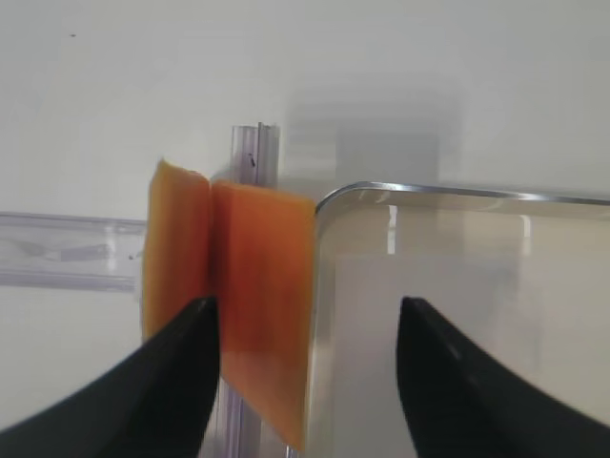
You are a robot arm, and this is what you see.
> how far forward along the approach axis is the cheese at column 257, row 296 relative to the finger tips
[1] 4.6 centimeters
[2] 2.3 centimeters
1
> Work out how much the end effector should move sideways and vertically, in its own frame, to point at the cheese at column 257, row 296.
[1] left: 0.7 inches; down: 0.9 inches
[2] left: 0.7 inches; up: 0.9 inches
1
